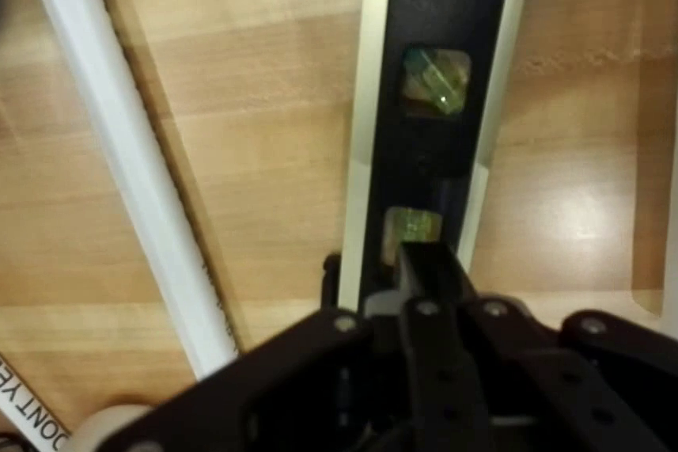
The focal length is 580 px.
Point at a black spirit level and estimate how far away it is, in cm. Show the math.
Location: (426, 149)
Edges: (352, 112), (498, 127)
Apparent size = sqrt((498 - 352)**2 + (127 - 112)**2) = 147 px
True size ~ 4.0 cm
Depth = focal length * true size / apparent size = 580 * 4.0 / 147 = 15.8 cm
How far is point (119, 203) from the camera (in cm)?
23.8
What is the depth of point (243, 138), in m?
0.210
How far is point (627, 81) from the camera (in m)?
0.173
